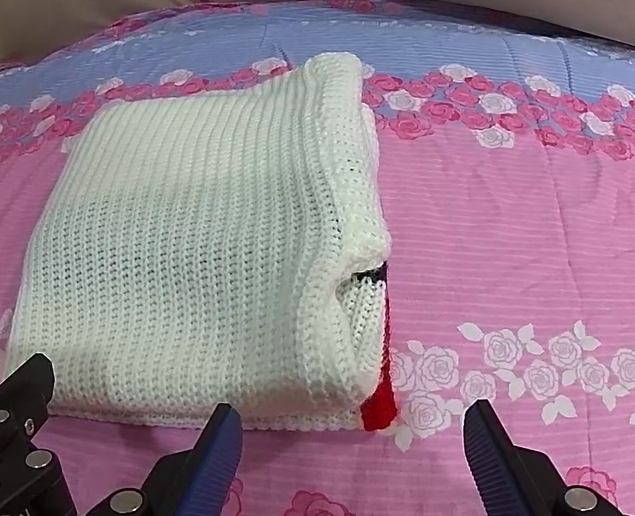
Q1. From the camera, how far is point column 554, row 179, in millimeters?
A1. 317

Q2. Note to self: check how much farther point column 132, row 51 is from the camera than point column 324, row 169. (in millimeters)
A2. 299

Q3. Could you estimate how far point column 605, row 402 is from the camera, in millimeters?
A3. 205

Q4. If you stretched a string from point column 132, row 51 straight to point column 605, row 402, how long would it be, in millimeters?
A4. 624

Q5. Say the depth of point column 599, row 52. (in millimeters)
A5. 472

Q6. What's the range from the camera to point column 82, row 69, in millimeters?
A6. 506

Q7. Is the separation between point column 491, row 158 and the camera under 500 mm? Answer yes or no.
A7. yes

